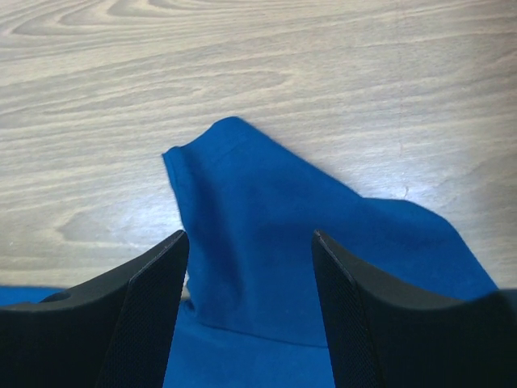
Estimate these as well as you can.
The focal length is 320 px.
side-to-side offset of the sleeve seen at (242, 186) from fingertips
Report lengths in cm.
left 0.6
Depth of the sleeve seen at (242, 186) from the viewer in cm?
21.9
